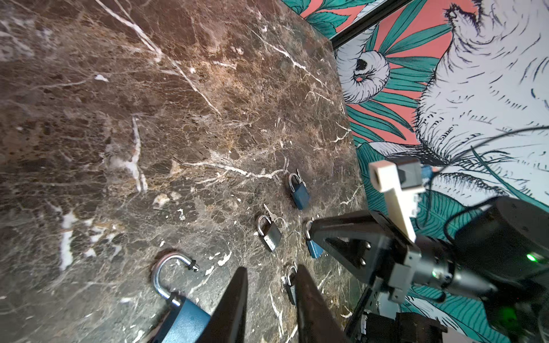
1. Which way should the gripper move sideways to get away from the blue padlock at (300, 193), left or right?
left
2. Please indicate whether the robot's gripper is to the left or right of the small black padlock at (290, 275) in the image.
left
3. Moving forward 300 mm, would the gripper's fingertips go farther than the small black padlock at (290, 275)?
yes
